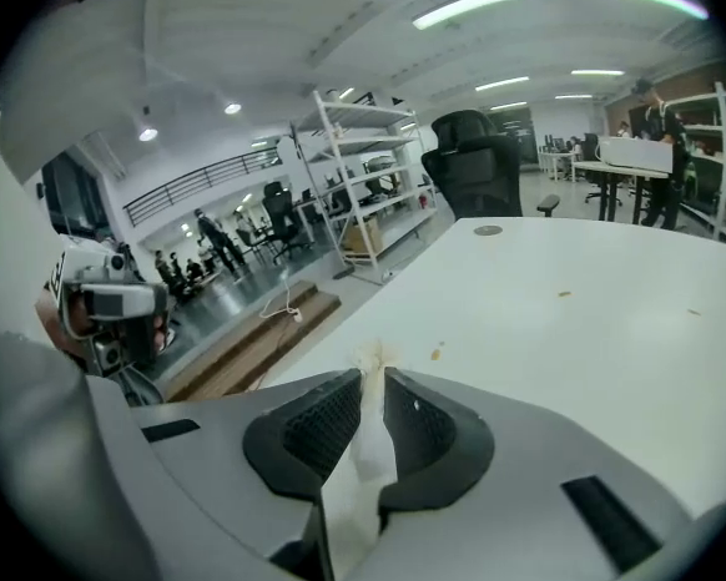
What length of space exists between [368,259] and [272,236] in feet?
5.625

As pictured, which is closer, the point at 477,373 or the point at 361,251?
the point at 477,373

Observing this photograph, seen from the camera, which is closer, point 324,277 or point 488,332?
point 488,332

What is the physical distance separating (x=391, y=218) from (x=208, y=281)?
4.253 meters

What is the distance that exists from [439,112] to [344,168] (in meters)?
5.168

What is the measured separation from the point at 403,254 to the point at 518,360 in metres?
2.225

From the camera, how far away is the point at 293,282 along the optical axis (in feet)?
7.308

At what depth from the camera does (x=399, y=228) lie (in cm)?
269.2

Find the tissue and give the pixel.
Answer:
(366,455)

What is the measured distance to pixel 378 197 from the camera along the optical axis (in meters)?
2.298

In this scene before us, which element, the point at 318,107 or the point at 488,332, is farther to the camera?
the point at 318,107

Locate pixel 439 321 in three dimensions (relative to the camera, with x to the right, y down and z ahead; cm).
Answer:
(8.0, 3.3, 18.8)

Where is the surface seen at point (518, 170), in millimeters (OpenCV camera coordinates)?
(587, -451, 502)

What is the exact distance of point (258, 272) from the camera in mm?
2944

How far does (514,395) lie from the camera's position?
10.1 cm

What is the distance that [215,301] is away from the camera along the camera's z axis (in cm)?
254.6

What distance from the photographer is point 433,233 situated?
252.8 cm

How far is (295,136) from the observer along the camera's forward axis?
1738 millimetres
